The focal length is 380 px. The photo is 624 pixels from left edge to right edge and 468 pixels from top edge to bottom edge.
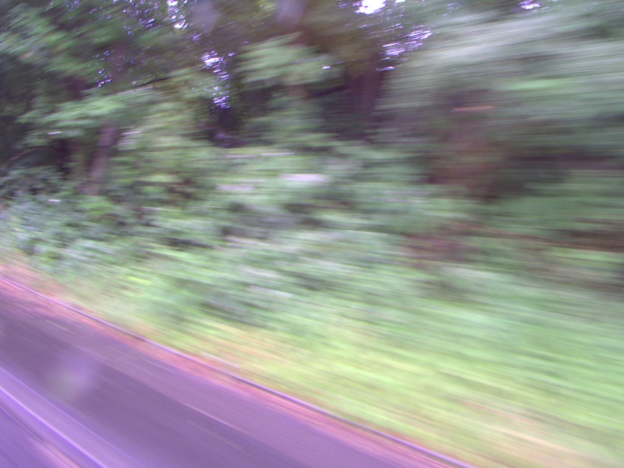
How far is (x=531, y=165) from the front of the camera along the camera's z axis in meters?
4.86

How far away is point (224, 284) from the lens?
4.12 meters

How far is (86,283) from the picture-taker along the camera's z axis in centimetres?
558

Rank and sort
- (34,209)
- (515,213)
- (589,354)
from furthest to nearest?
(34,209)
(515,213)
(589,354)

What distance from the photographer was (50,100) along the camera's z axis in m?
7.05

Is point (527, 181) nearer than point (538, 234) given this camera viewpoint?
No

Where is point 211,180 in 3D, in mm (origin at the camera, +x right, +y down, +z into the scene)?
(-1613, -817, 6137)

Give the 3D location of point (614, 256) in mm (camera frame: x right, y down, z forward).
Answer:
(3095, 228, 4027)

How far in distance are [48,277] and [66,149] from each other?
6750mm

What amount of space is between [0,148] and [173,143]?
745 cm

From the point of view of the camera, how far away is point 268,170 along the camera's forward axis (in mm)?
4997

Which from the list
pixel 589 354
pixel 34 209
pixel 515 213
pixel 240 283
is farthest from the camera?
pixel 34 209

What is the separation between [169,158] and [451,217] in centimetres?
426

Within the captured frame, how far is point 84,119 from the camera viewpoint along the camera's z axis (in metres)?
6.05

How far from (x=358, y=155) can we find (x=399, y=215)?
107 cm

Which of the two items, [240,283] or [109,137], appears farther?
[109,137]

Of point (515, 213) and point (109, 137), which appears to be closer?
point (515, 213)

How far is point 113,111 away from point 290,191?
311 centimetres

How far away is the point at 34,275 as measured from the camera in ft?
18.7

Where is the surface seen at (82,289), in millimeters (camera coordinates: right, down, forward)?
(-3296, 772, 5431)

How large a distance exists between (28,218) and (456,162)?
758 centimetres

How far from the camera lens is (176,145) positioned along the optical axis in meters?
5.74

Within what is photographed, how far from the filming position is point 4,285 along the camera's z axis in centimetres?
619
